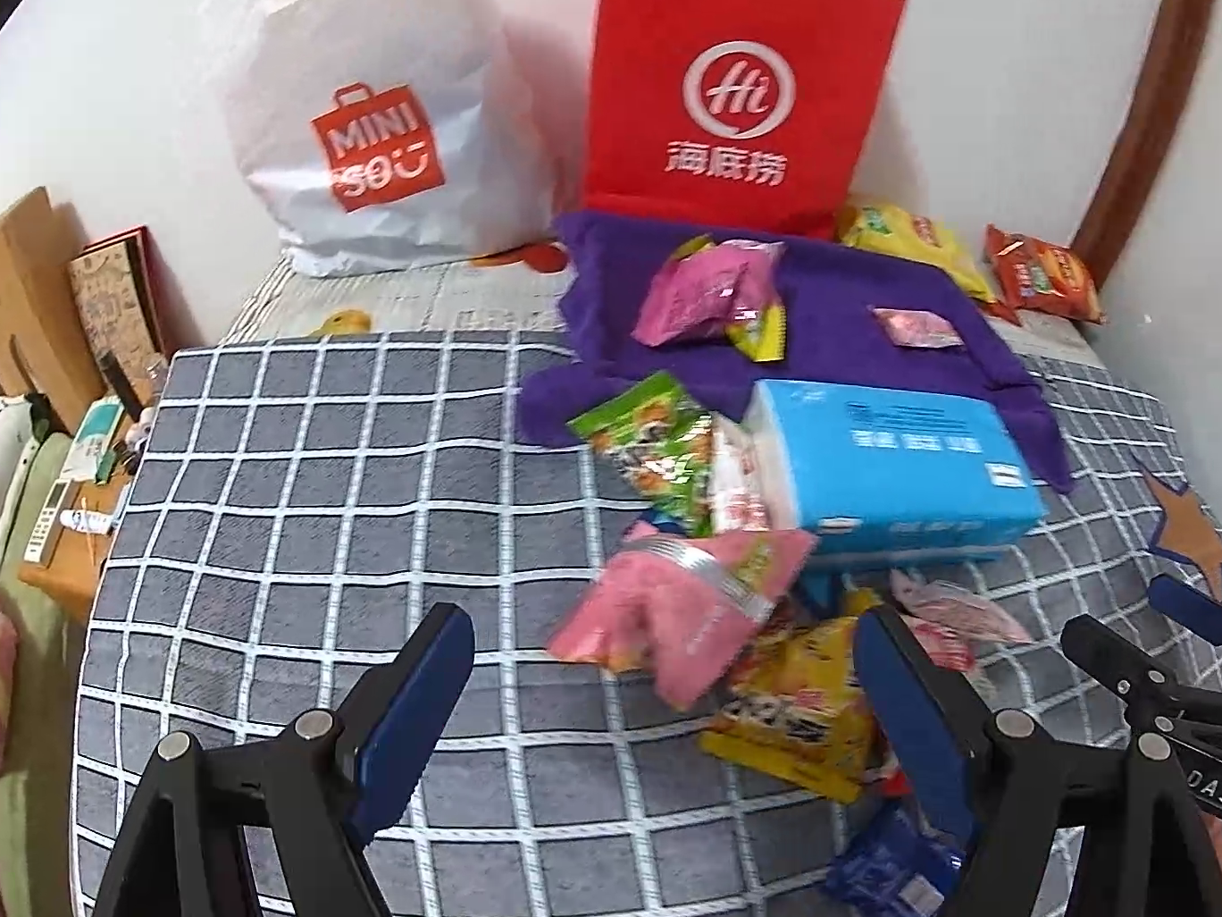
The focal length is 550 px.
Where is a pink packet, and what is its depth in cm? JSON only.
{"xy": [673, 612], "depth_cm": 18.9}
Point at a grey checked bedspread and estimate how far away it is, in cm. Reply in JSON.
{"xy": [316, 487], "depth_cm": 25.2}
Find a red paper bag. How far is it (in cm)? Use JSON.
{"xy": [736, 85], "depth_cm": 34.4}
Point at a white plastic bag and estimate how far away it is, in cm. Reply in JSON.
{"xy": [361, 94], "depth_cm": 26.6}
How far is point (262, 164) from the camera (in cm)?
29.2
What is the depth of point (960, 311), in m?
0.43
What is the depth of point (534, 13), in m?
0.36
